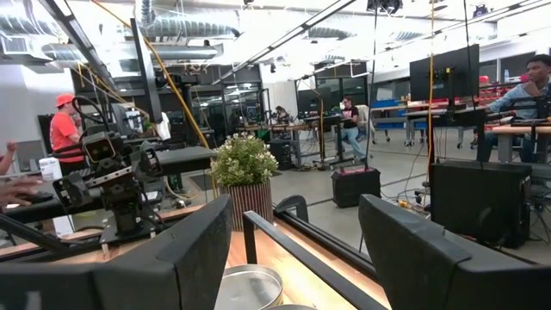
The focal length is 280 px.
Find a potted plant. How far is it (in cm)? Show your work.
Location: (244, 166)
Edge pixels: (220, 191), (275, 170)
Size in pixels = sqrt((275 - 220)^2 + (191 - 170)^2) = 59 px
Physical size ≈ 14.3 cm
Distance = focal length * physical size / size in pixels = 280 * 14.3 / 59 = 67.9 cm
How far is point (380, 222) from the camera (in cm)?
9.0
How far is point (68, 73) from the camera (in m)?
4.82
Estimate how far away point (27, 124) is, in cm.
466.5
